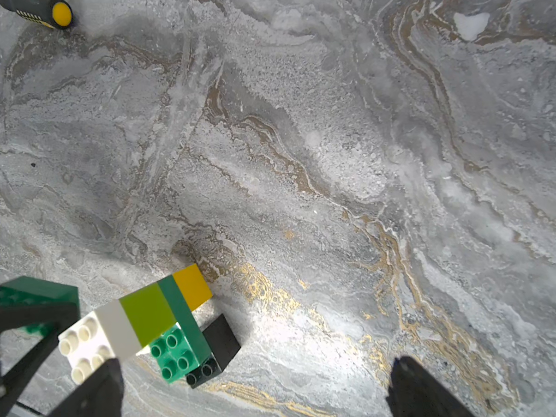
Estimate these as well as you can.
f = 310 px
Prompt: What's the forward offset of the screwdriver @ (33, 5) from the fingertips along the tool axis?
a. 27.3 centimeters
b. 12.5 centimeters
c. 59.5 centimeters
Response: a

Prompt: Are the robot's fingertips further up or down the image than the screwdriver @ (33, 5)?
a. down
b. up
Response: a

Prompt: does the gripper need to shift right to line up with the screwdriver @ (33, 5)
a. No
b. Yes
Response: a

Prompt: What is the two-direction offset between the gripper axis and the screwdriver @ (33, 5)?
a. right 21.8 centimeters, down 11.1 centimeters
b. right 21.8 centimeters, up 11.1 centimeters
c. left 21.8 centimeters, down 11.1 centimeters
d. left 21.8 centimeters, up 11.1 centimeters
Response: d

